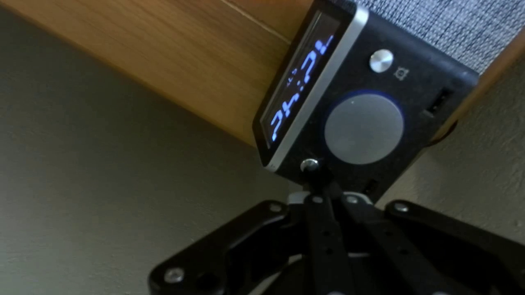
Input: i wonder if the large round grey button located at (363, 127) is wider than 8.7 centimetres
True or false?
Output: false
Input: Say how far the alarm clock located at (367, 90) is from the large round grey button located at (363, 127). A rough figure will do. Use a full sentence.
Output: Taking depth into account, the alarm clock located at (367, 90) and the large round grey button located at (363, 127) are 2 centimetres apart.
